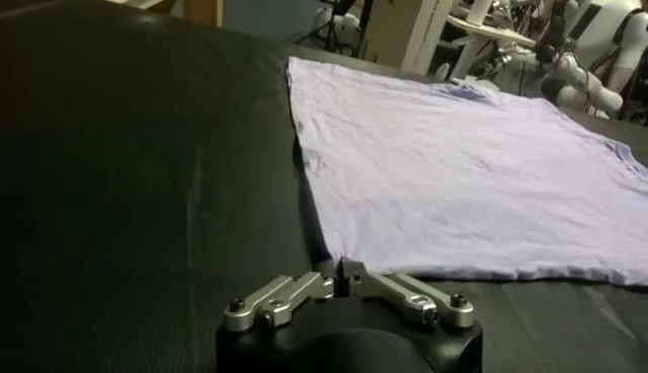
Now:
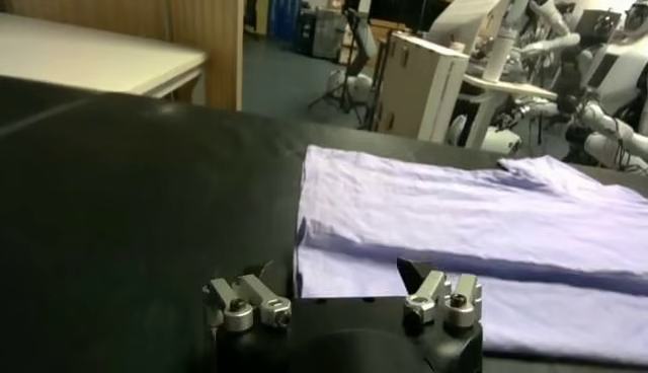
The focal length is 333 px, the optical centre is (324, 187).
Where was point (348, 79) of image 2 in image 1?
[335, 18]
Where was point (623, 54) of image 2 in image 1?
[605, 5]
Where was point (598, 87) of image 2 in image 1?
[577, 39]
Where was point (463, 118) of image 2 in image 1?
[447, 65]
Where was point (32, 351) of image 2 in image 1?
[51, 186]
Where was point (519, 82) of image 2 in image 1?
[502, 27]
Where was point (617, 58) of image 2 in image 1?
[599, 9]
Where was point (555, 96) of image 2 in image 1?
[533, 44]
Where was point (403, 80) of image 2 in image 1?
[388, 18]
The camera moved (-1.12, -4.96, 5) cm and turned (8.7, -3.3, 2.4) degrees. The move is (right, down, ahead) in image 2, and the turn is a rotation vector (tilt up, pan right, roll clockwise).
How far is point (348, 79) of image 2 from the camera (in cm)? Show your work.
In image 1: (335, 18)
Lens distortion: small
Corrected for the turn = (335, 18) rotated by (-8.7, 3.3, -2.4) degrees = (347, 76)
Shift in y = 76 - 79 = -3 px, too small to triangulate
Depth by eye ≈ 360.0 cm
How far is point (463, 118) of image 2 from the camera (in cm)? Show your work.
In image 1: (447, 65)
Lens distortion: small
Corrected for the turn = (447, 65) rotated by (-8.7, 3.3, -2.4) degrees = (459, 112)
Shift in y = 112 - 118 = -6 px, too small to triangulate
Depth by eye ≈ 293.7 cm
